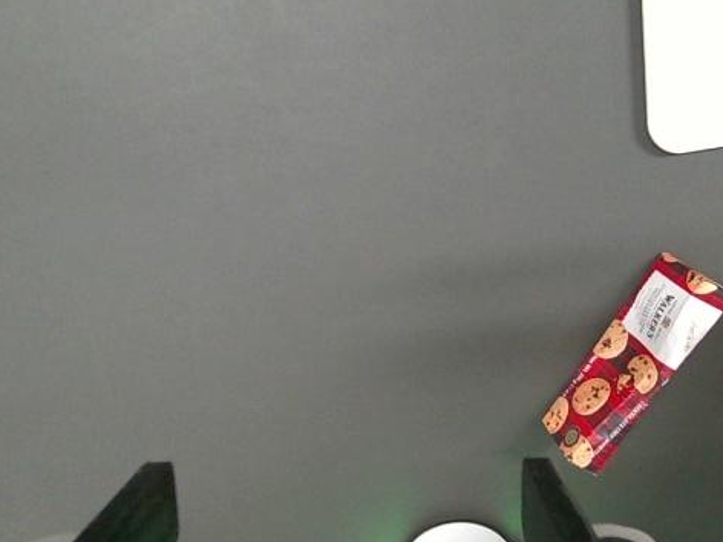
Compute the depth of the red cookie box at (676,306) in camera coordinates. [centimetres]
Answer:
Looks like 59.0 centimetres.
